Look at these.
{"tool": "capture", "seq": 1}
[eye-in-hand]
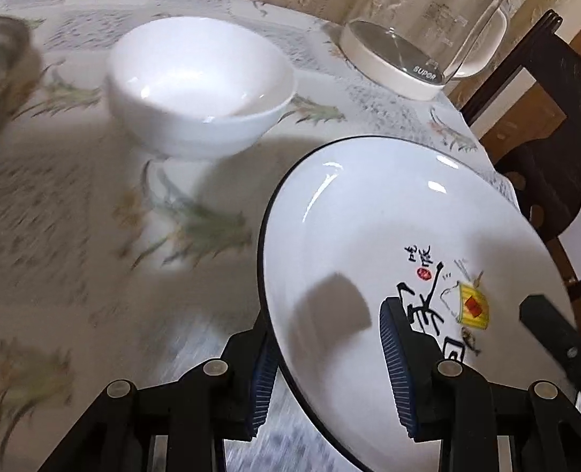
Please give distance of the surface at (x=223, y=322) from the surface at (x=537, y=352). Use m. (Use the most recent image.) around 0.173 m
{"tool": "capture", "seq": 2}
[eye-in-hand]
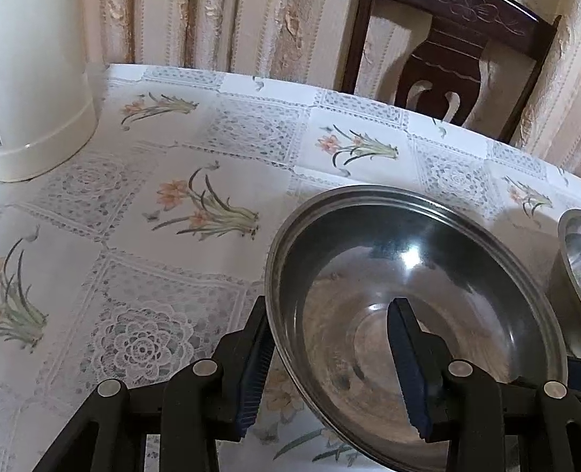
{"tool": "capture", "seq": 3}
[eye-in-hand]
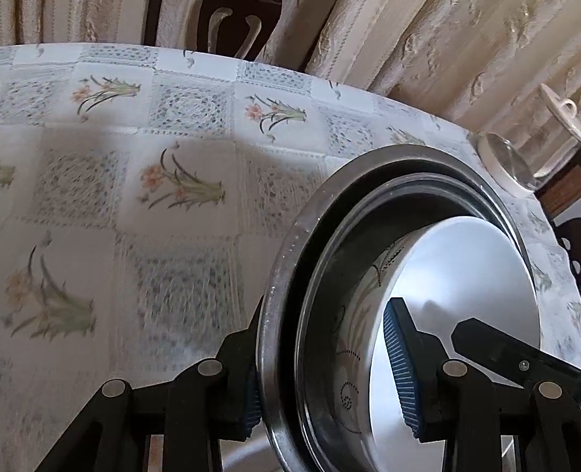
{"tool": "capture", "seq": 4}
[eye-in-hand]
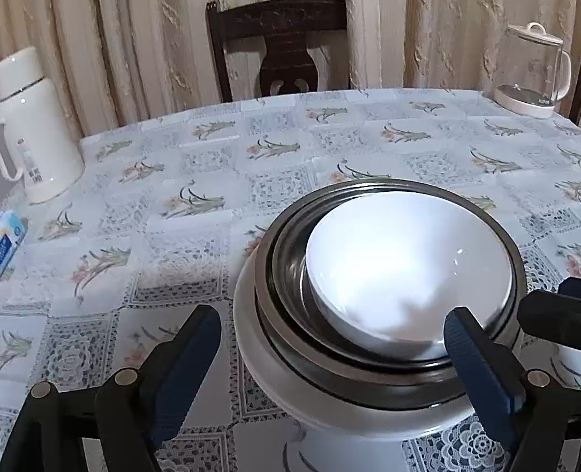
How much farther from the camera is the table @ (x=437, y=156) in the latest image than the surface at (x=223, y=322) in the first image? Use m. 0.259 m
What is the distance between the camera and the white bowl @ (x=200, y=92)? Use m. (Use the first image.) around 0.220 m
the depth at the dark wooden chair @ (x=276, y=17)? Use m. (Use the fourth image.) around 0.718 m
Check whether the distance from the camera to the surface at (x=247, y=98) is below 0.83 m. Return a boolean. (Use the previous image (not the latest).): true
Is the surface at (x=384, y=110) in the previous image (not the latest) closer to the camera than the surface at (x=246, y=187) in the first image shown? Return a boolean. false
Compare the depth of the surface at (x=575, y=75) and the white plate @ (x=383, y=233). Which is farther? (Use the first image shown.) the surface at (x=575, y=75)
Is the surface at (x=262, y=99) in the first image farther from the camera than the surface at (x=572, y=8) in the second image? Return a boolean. false
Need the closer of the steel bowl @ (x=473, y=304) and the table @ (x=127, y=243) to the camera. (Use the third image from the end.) the steel bowl
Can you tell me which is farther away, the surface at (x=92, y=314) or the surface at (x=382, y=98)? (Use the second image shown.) the surface at (x=382, y=98)
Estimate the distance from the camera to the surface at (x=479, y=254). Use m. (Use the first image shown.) around 0.177 m
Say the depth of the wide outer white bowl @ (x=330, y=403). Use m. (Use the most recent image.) around 0.153 m
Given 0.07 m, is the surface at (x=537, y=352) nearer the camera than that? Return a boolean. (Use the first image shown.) false
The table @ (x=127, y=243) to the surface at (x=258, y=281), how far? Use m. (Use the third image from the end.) around 0.086 m
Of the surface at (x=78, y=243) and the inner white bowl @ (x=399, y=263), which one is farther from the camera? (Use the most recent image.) the surface at (x=78, y=243)
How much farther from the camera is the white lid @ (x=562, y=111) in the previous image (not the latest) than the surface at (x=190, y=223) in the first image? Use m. 0.194 m
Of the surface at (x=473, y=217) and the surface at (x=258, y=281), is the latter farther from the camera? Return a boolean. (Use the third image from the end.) false
